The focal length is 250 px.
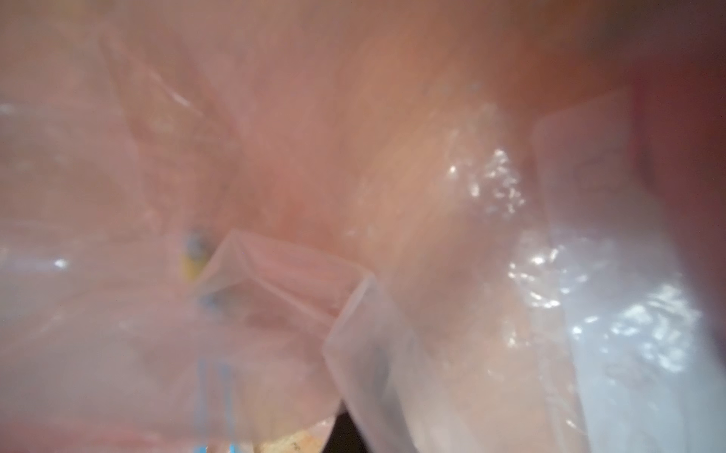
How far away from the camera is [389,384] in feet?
0.261

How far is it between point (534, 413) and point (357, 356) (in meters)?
0.063

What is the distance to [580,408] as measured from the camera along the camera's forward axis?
83 mm

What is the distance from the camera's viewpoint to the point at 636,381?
0.076 m

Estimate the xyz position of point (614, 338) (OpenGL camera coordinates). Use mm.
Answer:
(75, -34, -77)

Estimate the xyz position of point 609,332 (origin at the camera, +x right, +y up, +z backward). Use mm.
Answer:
(73, -32, -77)

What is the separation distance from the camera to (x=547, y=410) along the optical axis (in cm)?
8.5

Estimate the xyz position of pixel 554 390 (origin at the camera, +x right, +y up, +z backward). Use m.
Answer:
(0.062, -0.053, -0.084)

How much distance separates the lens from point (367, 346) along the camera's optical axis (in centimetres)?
9.2

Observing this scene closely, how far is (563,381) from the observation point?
84 millimetres

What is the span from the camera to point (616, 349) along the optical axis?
7.7 cm

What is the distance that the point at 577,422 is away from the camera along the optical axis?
3.26 inches

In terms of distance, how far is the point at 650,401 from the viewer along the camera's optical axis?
76mm
